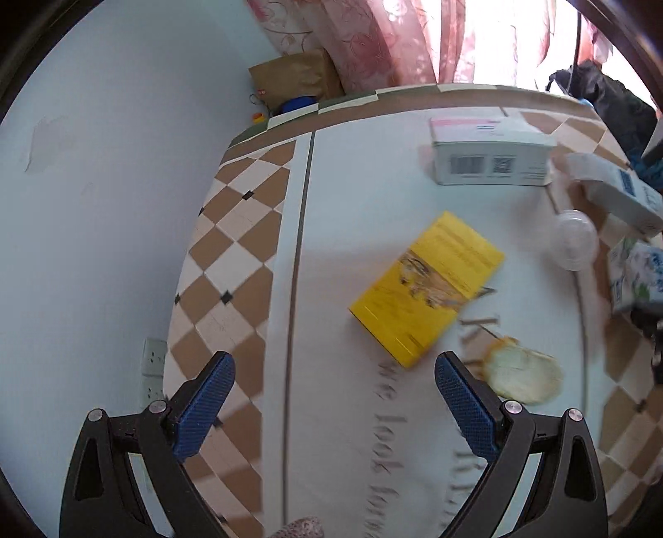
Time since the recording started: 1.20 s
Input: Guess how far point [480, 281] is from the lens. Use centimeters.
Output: 14.2 centimetres
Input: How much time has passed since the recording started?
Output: 1.20 s have passed since the recording started.
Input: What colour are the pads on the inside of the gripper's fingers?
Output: The pads on the gripper's fingers are blue.
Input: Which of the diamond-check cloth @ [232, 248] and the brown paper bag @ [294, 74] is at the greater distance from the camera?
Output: the brown paper bag
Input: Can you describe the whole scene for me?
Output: A two-fingered gripper is held over a table covered with a cloth that has a checked border and printed lettering. A yellow box lies near the middle, with other boxes and small items towards the right side. Behind the table are a pale wall and a pink patterned curtain in front of a bright window.
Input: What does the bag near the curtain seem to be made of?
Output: The bag seems to be made of paper.
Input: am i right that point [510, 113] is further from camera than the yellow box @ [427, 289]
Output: yes
